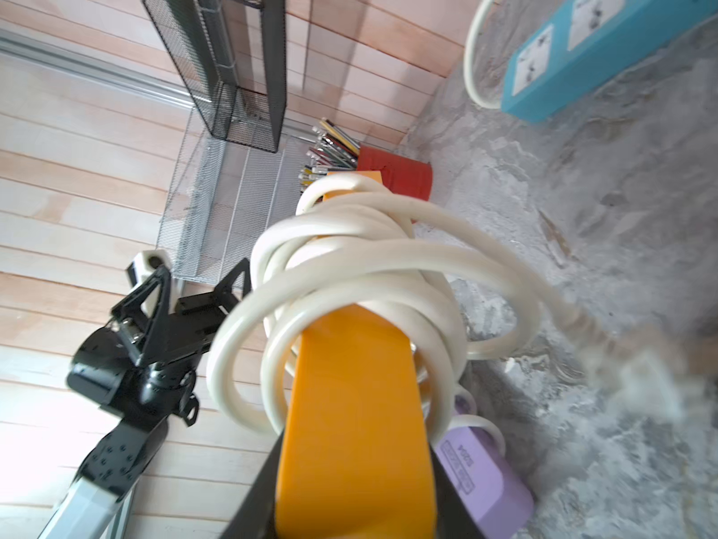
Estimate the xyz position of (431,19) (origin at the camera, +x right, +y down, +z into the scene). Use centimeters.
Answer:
(10.5, -33.9, 43.5)

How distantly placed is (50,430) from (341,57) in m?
0.920

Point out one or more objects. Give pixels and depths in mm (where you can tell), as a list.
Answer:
- thick white cord [361, 261]
- long orange plastic power strip [351, 420]: 68 mm

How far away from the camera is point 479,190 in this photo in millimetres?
322

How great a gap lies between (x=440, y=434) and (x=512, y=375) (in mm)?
162

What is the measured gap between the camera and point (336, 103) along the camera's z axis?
64.9cm

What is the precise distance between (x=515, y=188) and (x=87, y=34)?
84.5 centimetres

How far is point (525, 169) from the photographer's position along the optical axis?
25.5 centimetres

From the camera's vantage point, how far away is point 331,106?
660 millimetres

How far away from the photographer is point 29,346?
2.070ft

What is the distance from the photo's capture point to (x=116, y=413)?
1.074 feet

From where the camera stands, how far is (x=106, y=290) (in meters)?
0.665

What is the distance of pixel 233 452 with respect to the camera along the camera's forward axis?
69.2cm

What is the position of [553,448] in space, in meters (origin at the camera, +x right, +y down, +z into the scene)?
(0.119, 0.101, 0.186)

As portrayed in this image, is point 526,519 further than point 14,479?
No

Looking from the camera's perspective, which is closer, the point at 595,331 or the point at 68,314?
the point at 595,331

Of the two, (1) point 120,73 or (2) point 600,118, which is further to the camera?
(1) point 120,73

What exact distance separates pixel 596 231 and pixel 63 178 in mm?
948
